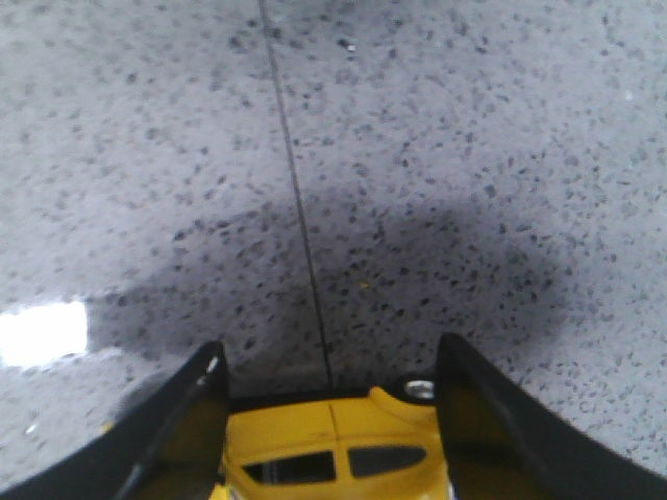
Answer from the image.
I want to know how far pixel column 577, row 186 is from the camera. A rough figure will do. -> about 14cm
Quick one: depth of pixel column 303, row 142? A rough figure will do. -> about 13cm
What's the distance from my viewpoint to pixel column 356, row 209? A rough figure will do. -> about 14cm
